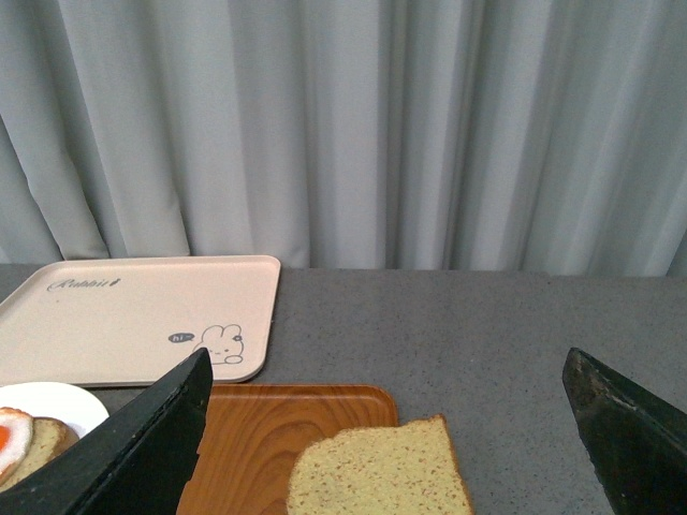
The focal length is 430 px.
Which of right or left would make the claim 'the fried egg near (15, 423) isn't on the gripper's ___' a lie, judging by the camera view?
left

If the right half of the photo were blacked out, could you still see the part of the plate near (68, 402)?
yes

